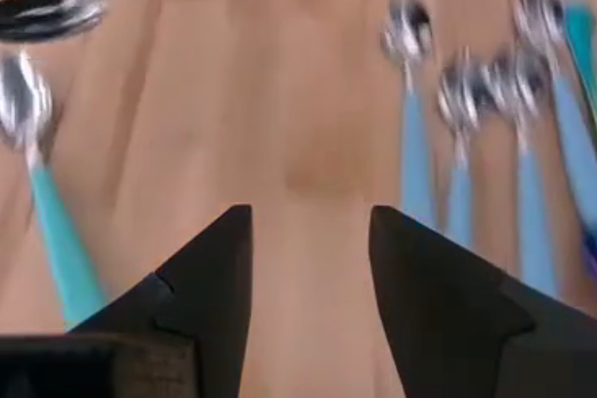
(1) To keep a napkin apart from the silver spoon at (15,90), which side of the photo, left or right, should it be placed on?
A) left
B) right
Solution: B
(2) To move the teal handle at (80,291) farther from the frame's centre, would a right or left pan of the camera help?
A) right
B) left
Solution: A
